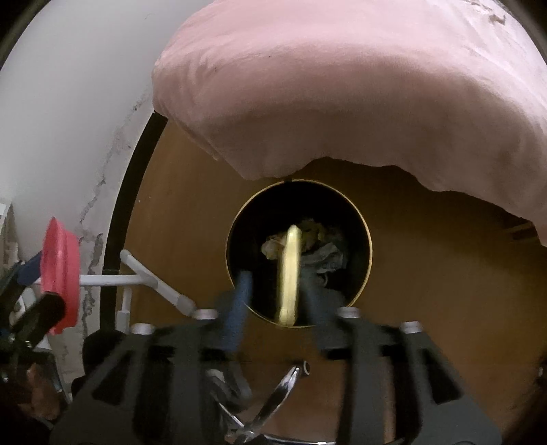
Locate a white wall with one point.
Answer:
(68, 120)

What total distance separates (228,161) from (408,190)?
462 mm

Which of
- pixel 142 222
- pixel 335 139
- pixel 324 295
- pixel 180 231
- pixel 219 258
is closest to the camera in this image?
pixel 324 295

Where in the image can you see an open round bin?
[367, 253]

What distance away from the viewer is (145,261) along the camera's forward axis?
74.9cm

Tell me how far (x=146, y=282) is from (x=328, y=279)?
0.627 metres

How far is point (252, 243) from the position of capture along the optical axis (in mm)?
413

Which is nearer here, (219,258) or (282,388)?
(282,388)

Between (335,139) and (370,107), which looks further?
(335,139)

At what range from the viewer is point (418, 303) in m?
0.426

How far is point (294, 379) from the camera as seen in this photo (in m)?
0.431

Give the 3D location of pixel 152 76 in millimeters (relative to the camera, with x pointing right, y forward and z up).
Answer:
(-237, 290, 287)

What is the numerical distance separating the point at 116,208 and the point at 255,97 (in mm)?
877

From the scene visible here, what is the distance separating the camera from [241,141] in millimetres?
291

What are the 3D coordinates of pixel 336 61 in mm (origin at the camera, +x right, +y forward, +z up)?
(60, 149, 152)

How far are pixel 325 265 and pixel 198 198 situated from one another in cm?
46.8

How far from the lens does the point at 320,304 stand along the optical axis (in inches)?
3.34

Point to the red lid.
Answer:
(59, 274)

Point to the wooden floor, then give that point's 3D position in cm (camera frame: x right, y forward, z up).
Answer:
(427, 274), at (40.9, 43.1, -13.8)

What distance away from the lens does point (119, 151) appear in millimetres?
691

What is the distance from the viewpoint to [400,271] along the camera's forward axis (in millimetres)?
459
